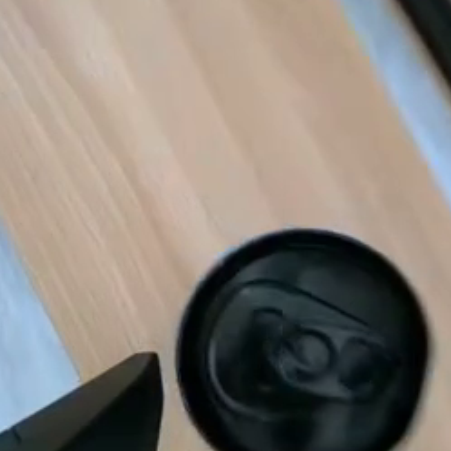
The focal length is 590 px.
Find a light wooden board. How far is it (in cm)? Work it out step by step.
Position in the image: (167, 105)
Edge pixels: (44, 300), (398, 117)
Size in pixels = √((398 − 44)² + (300 − 117)²) = 399 px
Physical size ≈ 19.2 cm
Distance = focal length × physical size / size in pixels = 590 × 19.2 / 399 = 28.4 cm
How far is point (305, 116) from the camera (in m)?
0.29
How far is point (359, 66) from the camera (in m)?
0.29
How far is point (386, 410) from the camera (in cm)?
12.7
